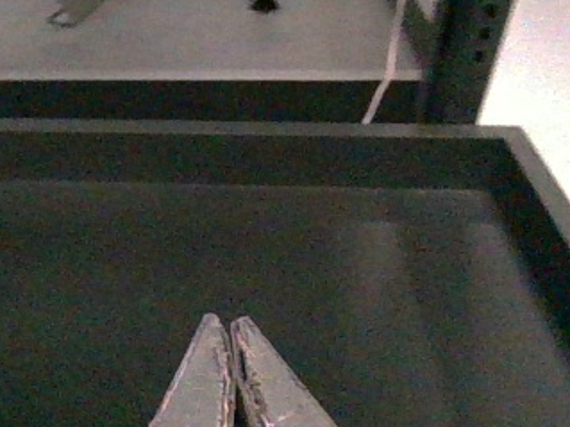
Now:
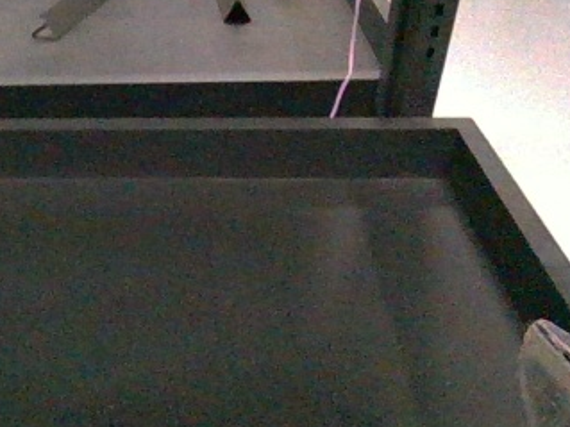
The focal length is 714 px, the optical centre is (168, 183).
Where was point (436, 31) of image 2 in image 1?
[487, 33]
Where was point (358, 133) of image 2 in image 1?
[398, 141]
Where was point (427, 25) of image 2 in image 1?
[477, 27]
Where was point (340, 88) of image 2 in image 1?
[378, 89]
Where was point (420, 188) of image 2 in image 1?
[463, 201]
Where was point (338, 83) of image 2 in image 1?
[375, 83]
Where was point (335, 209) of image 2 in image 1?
[371, 224]
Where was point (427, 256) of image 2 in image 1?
[472, 280]
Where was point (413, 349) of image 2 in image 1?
[458, 388]
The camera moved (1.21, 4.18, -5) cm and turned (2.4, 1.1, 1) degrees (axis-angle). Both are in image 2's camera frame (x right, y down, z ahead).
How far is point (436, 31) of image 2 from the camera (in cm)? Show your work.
Same point in image 1: (487, 33)
Lens distortion: small
Without the rotation = (487, 33) rotated by (-2.4, -1.1, -1) degrees = (466, 60)
Shift in x = 466 − 436 = 30 px
Pixels from centre = 466 − 168 = 298 px
Depth = (focal length × move right − pixels from centre × move ahead) ÷ shift = (714 × 1.21 − 298 × (-5)) ÷ 30 = (863.94 − (-1490)) ÷ 30 = 2353.94 ÷ 30 = 78.5 cm
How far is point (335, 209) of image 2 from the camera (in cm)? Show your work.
Same point in image 1: (371, 224)
Lens distortion: small
Without the rotation = (371, 224) rotated by (-2.4, -1.1, -1) degrees = (358, 250)
Shift in y = 250 − 209 = 41 px
Pixels from centre = 250 − 183 = 67 px
Depth = (focal length × move down − pixels from centre × move ahead) ÷ shift = (714 × 4.18 − 67 × (-5)) ÷ 41 = (2984.52 − (-335)) ÷ 41 = 3319.52 ÷ 41 = 81.0 cm
